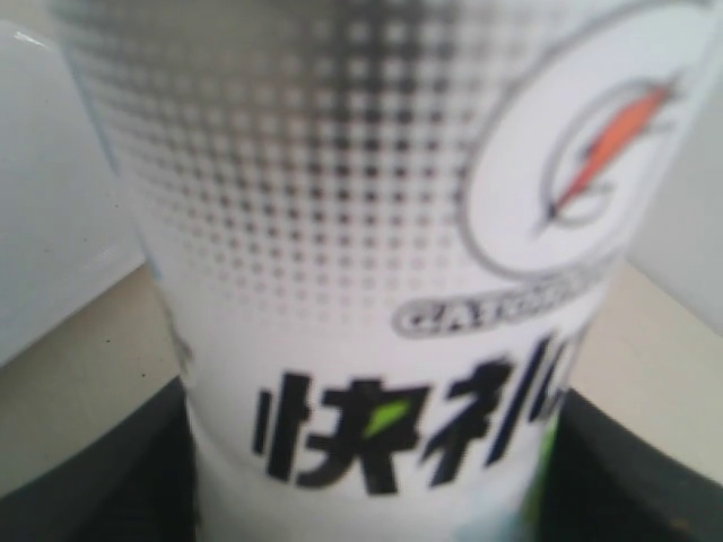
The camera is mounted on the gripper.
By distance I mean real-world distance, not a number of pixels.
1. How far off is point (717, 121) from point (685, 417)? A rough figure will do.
Roughly 0.19 meters.
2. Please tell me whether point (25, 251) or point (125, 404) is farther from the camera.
That's point (25, 251).
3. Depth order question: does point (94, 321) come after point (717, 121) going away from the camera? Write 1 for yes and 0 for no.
0
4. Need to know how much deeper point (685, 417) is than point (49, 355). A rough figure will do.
My estimate is 0.09 meters.
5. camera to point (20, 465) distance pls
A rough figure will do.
Around 0.14 meters.
